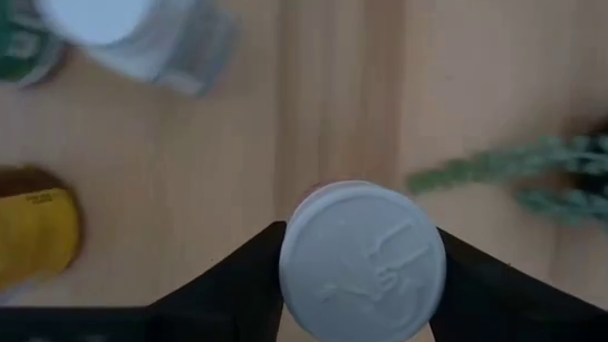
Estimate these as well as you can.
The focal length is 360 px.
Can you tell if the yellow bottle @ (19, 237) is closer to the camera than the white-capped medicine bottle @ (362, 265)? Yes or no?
No.
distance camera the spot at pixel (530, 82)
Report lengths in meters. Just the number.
0.23
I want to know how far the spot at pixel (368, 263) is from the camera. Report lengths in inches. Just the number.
3
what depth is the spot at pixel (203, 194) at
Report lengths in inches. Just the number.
8
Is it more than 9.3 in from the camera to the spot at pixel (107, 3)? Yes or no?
No.
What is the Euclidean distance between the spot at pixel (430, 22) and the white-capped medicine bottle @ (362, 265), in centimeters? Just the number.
20
